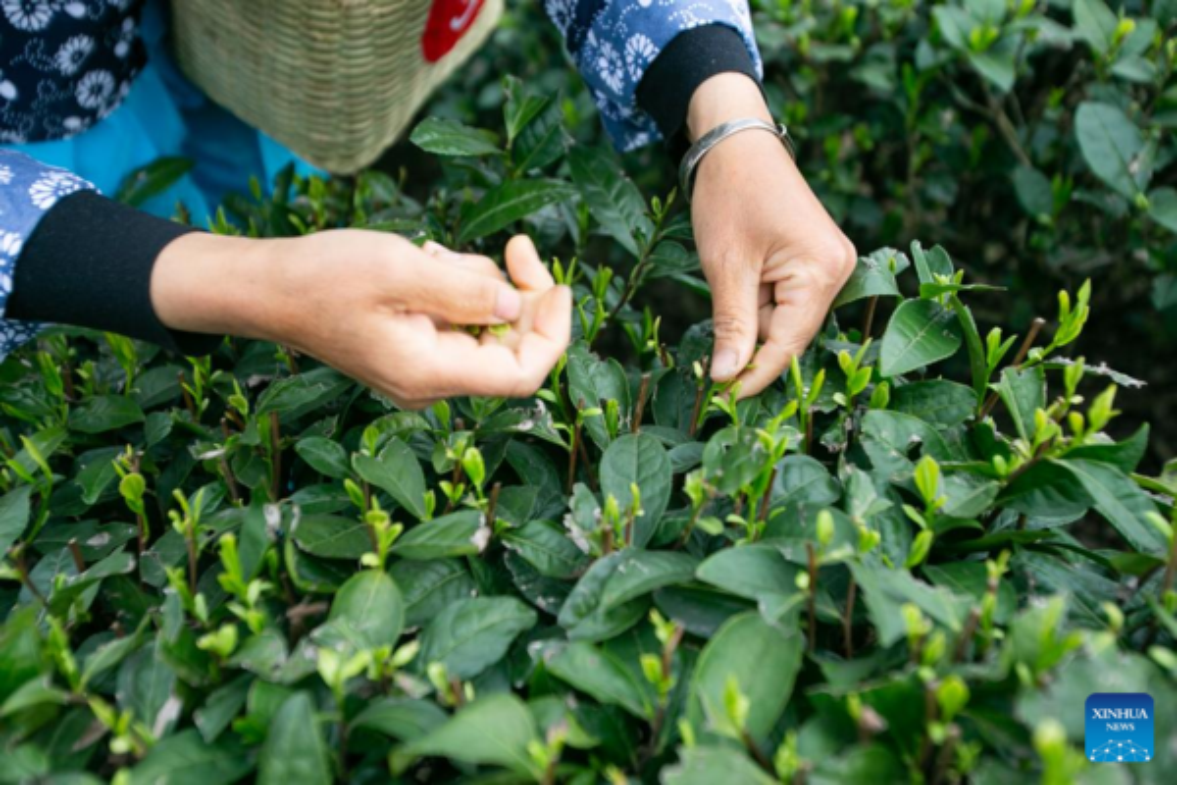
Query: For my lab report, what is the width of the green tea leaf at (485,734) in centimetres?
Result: 2.5 centimeters
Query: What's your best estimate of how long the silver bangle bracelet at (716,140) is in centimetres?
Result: 6.3 centimeters
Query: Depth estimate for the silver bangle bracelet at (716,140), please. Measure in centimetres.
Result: 84.2 centimeters
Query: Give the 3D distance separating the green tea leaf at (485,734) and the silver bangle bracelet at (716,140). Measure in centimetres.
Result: 40.0 centimeters
